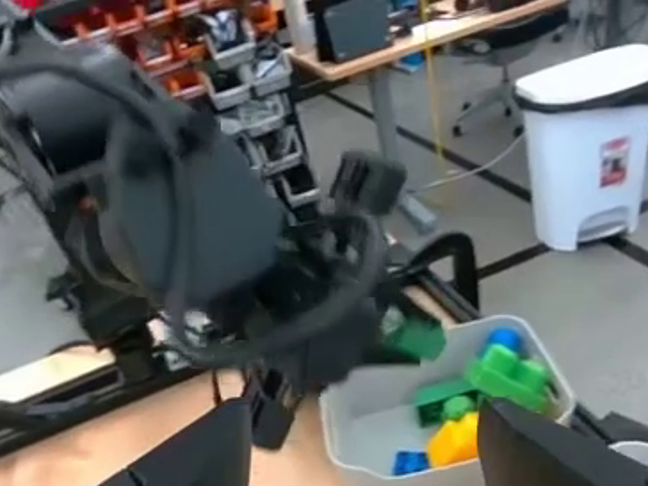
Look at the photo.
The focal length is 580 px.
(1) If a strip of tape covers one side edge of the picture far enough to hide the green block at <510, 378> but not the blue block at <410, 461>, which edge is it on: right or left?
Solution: right
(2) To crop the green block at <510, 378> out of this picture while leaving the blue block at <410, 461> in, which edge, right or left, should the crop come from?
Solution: right
